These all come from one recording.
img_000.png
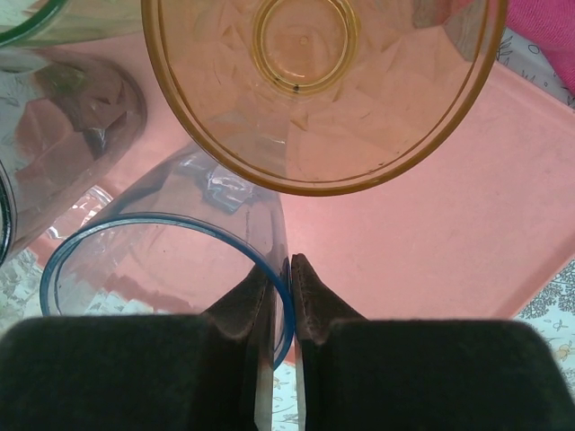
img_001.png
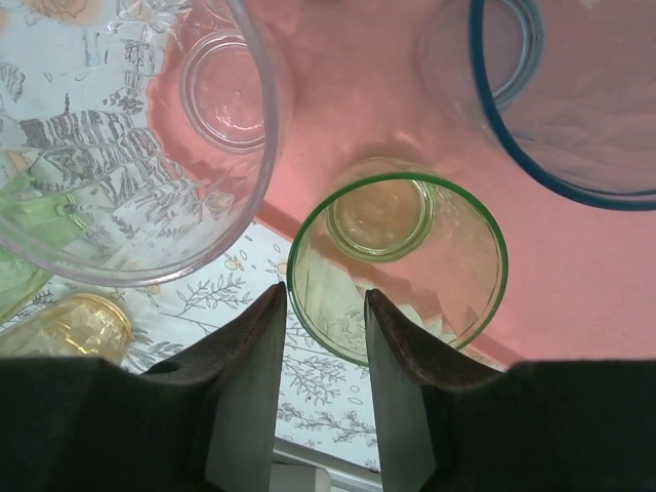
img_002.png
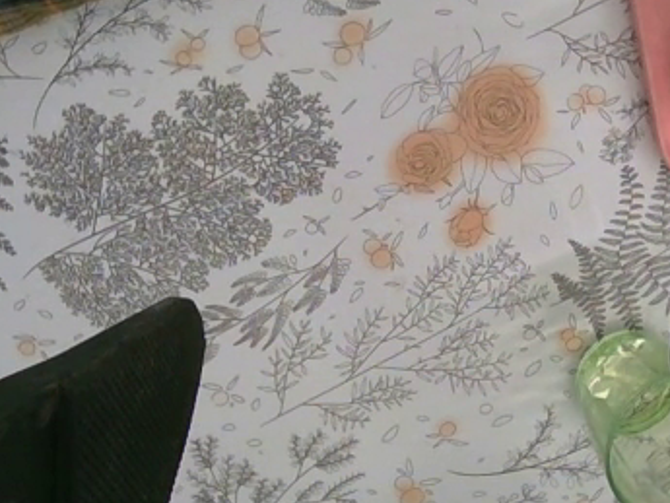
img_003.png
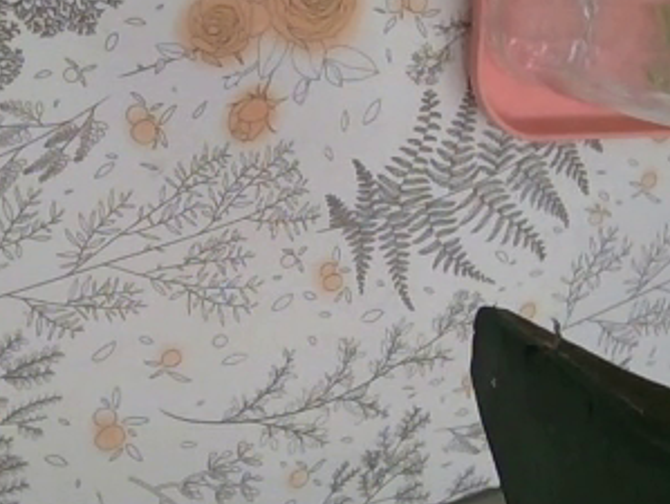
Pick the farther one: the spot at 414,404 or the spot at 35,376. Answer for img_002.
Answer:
the spot at 414,404
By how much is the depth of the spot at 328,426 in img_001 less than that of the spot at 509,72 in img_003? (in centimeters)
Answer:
8.8 centimeters
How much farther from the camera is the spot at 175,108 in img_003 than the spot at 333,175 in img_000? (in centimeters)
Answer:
24.7 centimeters
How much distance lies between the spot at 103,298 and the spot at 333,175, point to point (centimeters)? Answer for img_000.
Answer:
10.6 centimeters
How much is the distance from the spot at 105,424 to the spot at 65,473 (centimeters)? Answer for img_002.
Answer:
1.2 centimeters
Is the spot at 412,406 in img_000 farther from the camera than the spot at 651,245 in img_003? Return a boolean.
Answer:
false
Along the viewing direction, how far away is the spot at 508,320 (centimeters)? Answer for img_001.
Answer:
26.2 centimeters
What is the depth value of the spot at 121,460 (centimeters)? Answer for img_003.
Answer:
37.4 centimeters
